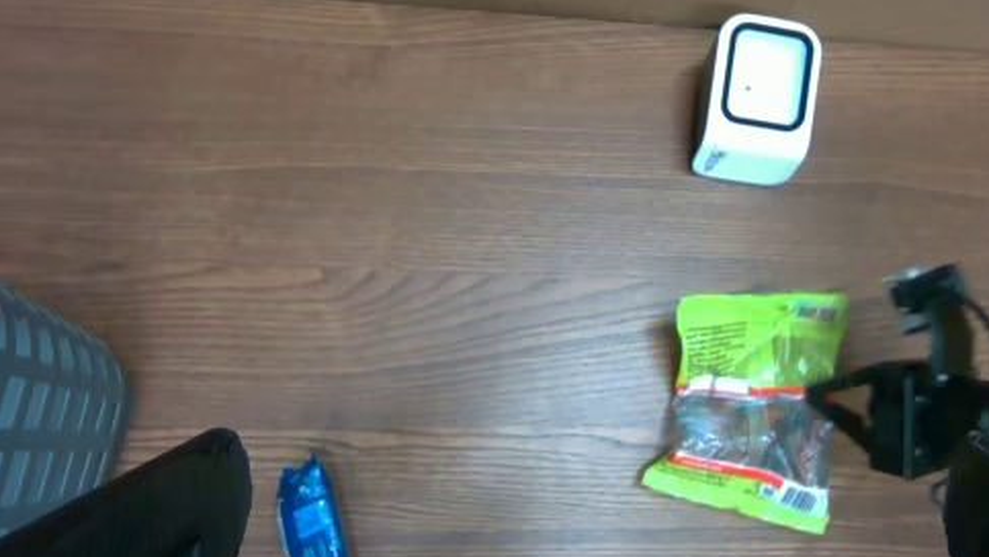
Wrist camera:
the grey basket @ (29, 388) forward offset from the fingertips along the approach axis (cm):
19.2
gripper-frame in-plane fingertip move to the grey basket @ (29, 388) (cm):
left: 28.4 / down: 14.4
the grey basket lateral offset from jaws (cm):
left: 28.4
